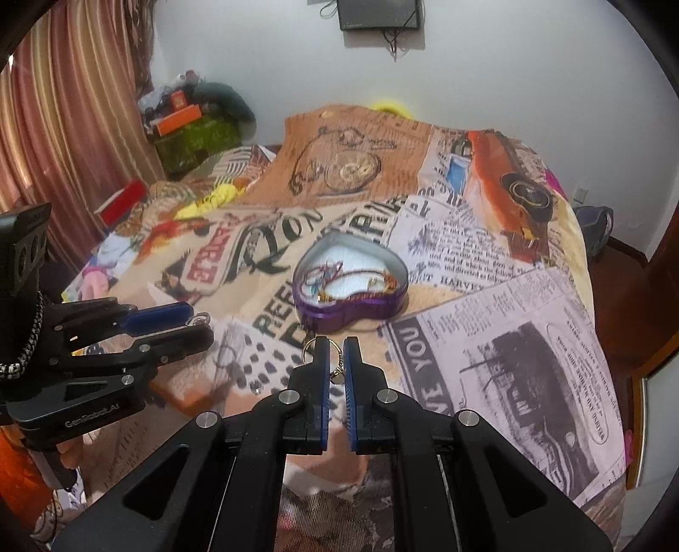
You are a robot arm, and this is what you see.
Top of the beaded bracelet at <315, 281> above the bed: 3.4 cm
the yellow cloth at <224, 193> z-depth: 62.0 cm
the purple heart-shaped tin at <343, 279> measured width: 10.0 cm
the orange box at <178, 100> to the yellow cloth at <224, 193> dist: 106.2 cm
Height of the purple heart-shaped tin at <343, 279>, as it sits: 3.5 cm
